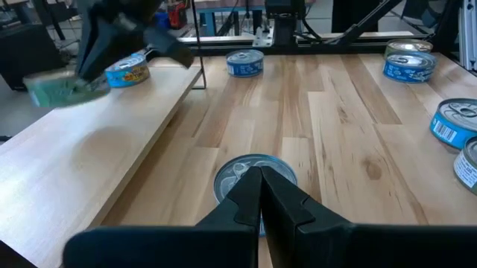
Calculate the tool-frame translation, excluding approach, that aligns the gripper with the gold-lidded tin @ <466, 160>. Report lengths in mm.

right by 232, down by 56

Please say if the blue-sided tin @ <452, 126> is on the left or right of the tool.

right

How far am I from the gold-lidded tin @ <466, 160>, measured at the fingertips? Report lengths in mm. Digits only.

275

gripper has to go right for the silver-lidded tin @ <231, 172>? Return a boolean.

false

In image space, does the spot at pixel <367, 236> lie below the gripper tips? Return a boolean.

true

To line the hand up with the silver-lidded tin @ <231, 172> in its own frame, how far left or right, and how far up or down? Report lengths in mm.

left by 20, down by 69

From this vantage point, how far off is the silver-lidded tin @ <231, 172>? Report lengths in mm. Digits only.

259

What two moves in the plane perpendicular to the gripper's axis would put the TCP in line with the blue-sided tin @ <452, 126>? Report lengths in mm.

right by 256, down by 36

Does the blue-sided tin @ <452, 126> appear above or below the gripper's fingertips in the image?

above

